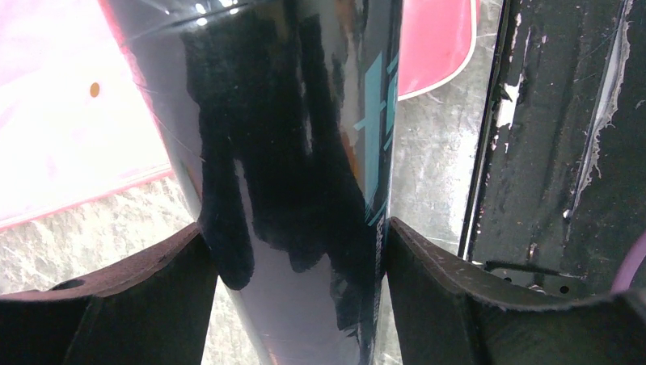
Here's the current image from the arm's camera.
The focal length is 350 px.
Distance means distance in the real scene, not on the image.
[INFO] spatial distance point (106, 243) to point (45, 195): 6 cm.
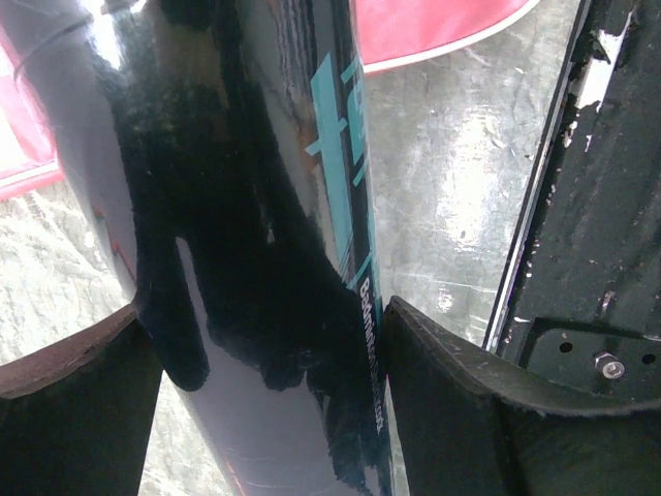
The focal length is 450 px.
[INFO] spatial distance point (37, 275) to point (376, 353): 21 cm.
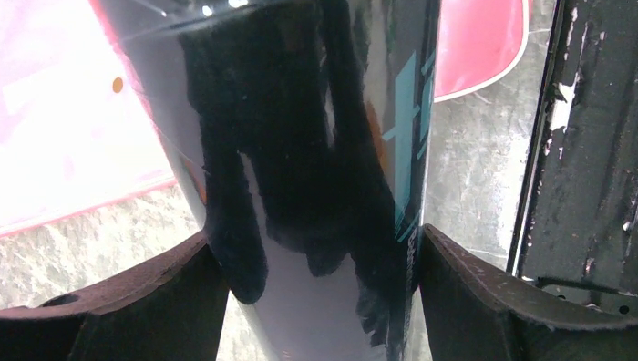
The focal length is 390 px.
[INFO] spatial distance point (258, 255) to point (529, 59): 23 cm.
